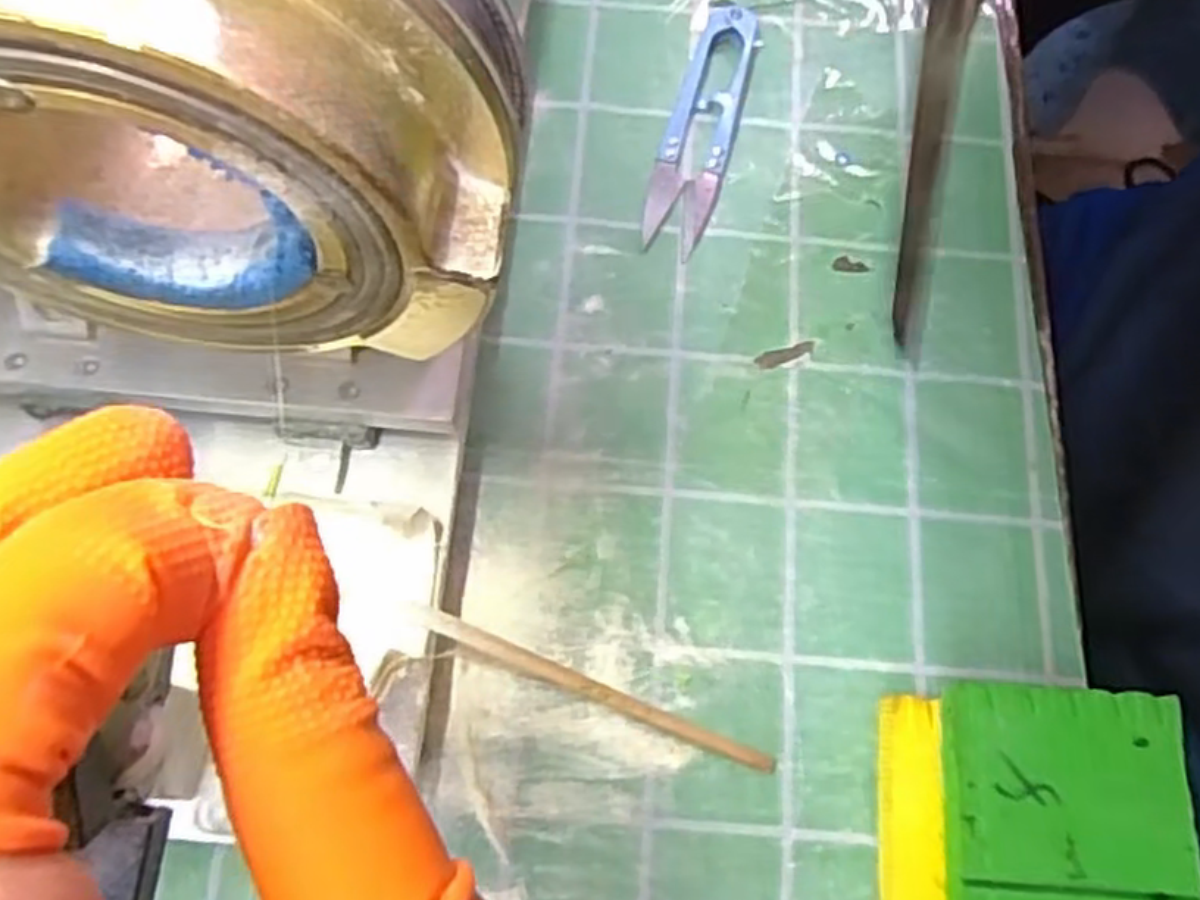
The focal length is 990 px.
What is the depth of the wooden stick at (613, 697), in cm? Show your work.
Endpoints: (420, 618), (772, 772)
Real size: about 10.8 cm
Size in pixels = sqrt((772 - 420)^2 + (772 - 618)^2) = 384 px
Distance = focal length * real size / size in pixels = 990 * 10.8 / 384 = 27.8 cm
